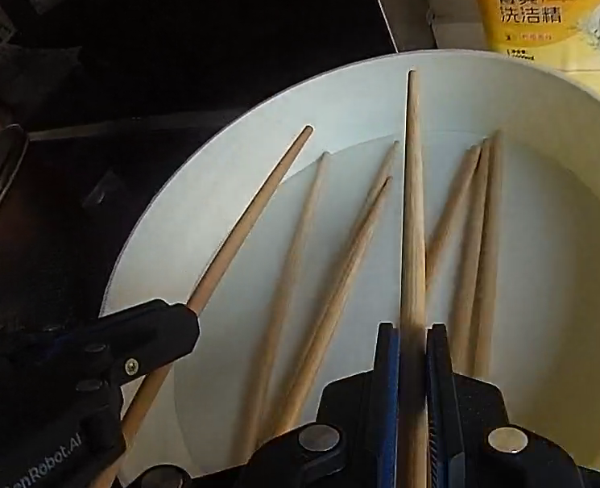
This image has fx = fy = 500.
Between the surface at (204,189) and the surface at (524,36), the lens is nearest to the surface at (524,36).
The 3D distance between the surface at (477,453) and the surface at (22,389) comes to 10 cm.
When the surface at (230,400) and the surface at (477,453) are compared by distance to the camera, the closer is the surface at (477,453).
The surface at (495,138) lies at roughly 28 cm from the camera.
